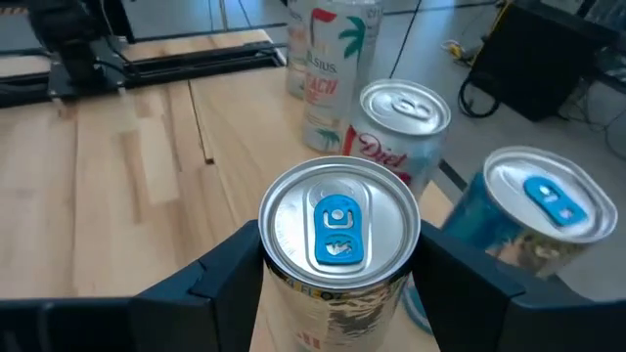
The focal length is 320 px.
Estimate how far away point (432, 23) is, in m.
3.126
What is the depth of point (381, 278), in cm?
8.7
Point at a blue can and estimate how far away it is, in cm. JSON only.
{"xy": [533, 209], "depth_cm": 13.2}
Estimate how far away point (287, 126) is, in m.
0.360
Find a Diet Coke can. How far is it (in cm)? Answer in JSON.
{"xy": [401, 121], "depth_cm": 18.4}
